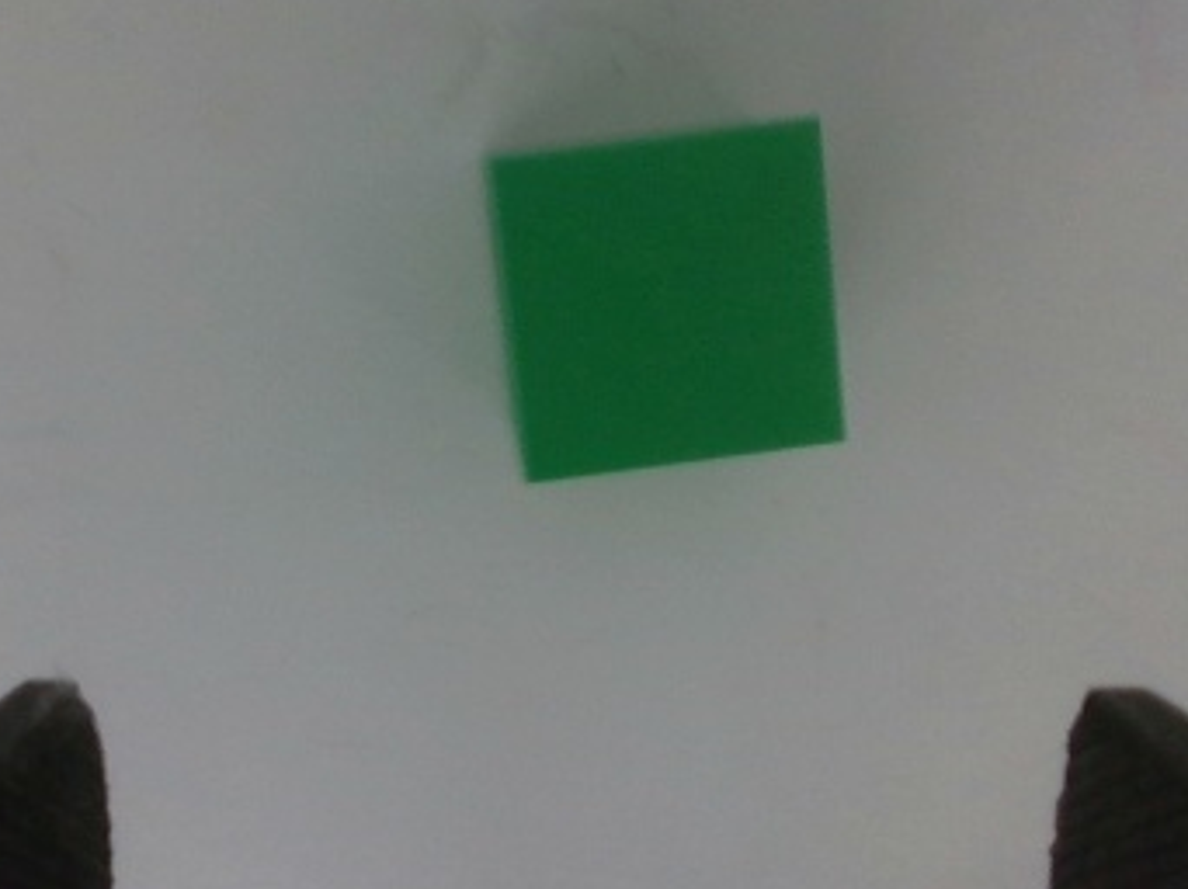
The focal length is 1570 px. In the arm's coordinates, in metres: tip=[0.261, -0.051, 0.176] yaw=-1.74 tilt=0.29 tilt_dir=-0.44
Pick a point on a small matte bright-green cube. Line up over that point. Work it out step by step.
Small matte bright-green cube: pixel (658, 234)
Spot straight below the gripper: (460, 504)
Error right in the picture ≈ 0.025 m
Error up in the picture ≈ 0.047 m
Picture right, in the arm's axes = (cos(yaw), sin(yaw)) = (cos(-1.74), sin(-1.74)) = (-0.168, -0.986)
Picture up, in the arm's axes = (-sin(yaw), cos(yaw)) = (0.986, -0.168)
Move = error right · picture right + error up · picture up = 0.025 · (-0.168, -0.986) + 0.047 · (0.986, -0.168) = (0.042, -0.033) m
Target = tip + move = (0.261, -0.051) + (0.042, -0.033) = (0.303, -0.084) m
Length of the move = √(0.042² + (-0.033)²) = 0.053 m
Lined up before the move (within 0.02 m)? 0.053 ≥ 0.02, so no
